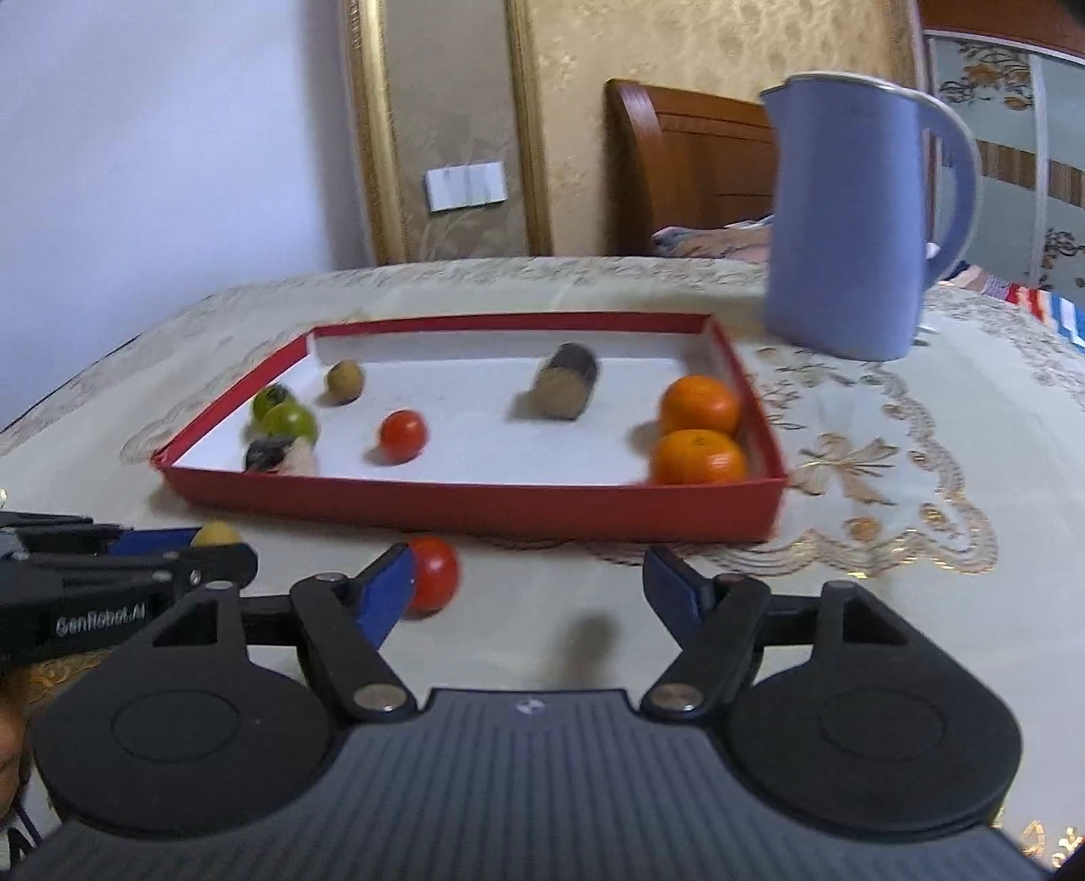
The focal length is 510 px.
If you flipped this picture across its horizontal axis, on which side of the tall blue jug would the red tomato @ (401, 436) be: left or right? left
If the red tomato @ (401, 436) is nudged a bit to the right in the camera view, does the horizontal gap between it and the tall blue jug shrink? yes
